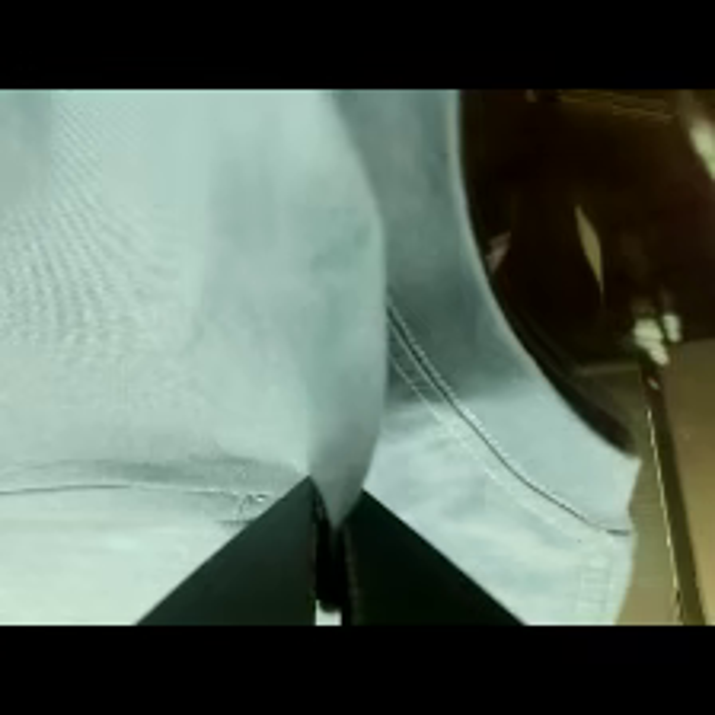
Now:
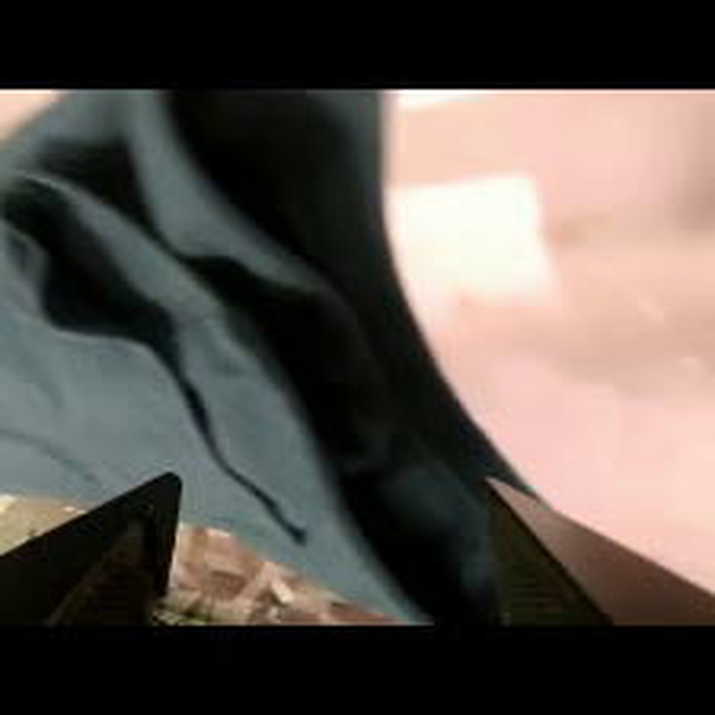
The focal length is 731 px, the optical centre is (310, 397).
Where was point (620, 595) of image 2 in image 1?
on the gripper
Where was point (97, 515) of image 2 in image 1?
on the gripper
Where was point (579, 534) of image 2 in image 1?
on the gripper
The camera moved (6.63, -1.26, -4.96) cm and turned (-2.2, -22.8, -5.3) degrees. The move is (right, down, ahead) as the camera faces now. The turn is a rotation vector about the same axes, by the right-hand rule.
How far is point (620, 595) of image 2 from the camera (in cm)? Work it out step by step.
In image 1: it moves with the camera, so can't triangulate
Depth ≈ 12.7 cm
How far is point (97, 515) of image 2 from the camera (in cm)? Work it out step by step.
In image 1: it moves with the camera, so can't triangulate
Depth ≈ 16.3 cm
